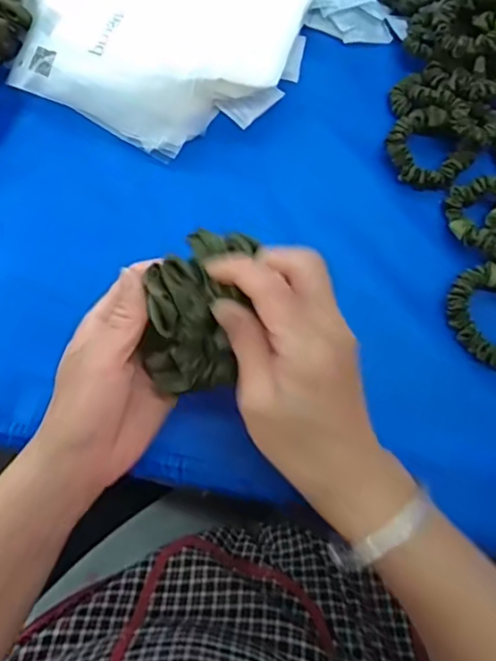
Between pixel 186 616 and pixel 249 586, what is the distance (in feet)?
0.172

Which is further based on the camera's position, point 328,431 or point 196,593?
point 196,593

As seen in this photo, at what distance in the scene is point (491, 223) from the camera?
16.21 inches

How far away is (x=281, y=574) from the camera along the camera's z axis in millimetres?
528

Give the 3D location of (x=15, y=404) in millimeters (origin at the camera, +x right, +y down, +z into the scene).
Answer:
(-150, 43, 390)

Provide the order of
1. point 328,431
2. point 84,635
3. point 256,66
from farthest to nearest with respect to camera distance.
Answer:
point 84,635 → point 256,66 → point 328,431

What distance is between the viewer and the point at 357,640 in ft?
1.595

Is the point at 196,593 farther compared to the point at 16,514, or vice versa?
the point at 196,593

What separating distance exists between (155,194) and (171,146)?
0.040m

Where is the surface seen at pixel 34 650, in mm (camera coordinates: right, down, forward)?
(-149, 212, 459)

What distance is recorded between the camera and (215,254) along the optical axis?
302mm

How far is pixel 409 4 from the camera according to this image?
17.26 inches

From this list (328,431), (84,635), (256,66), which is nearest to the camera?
(328,431)

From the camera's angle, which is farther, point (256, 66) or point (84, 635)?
point (84, 635)

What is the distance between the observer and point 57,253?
16.41 inches

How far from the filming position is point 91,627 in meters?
0.477

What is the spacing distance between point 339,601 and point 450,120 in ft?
1.232

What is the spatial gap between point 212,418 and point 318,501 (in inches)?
4.51

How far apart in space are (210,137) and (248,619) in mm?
364

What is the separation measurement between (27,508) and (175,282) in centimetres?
13.5

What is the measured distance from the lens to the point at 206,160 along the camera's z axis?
1.424ft

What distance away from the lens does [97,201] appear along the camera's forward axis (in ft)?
1.408

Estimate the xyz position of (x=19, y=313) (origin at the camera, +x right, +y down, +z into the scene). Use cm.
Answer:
(-16.0, -1.6, 40.8)
